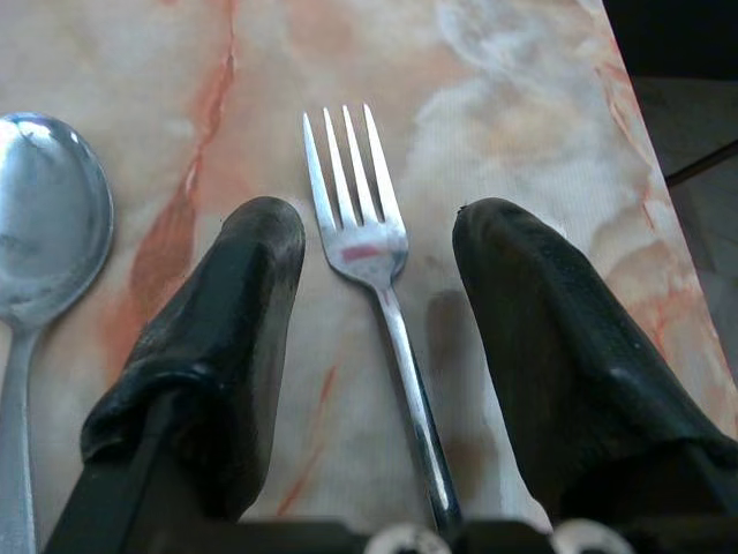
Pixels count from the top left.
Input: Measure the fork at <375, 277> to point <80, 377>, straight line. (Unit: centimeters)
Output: 7.5 centimeters
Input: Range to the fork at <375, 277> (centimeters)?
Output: 12.0 centimeters
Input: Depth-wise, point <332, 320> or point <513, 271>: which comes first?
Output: point <513, 271>
